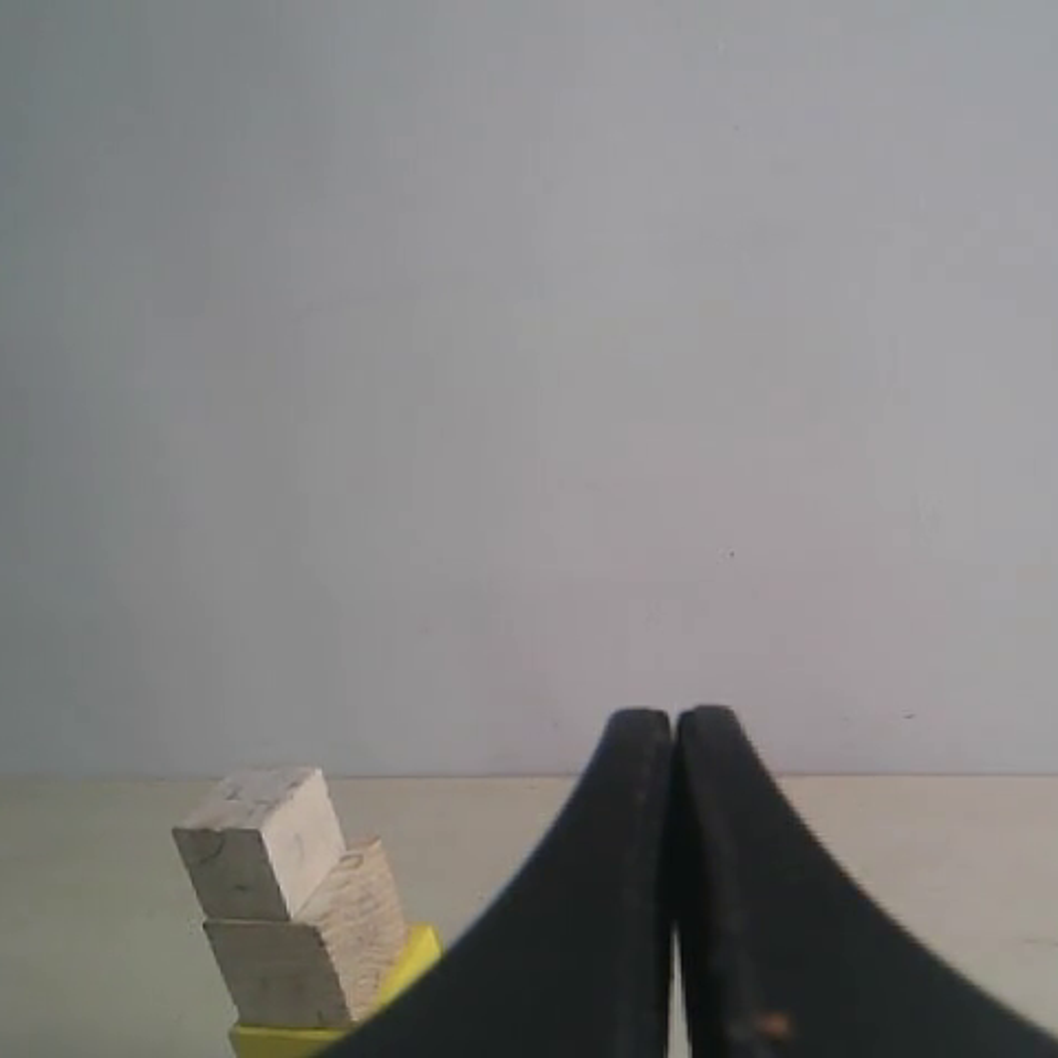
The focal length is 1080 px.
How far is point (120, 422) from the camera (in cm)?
77.3
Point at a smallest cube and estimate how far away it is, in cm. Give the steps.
Pixel: (263, 838)
Opposite edges: (237, 773), (286, 920)
Size in pixels = sqrt((286 - 237)**2 + (920 - 773)**2) = 155 px
Actual size ~ 5.8 cm
Distance = focal length * actual size / size in pixels = 1080 * 5.8 / 155 = 40.4 cm
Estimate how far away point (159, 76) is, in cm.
65.9
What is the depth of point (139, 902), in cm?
75.0
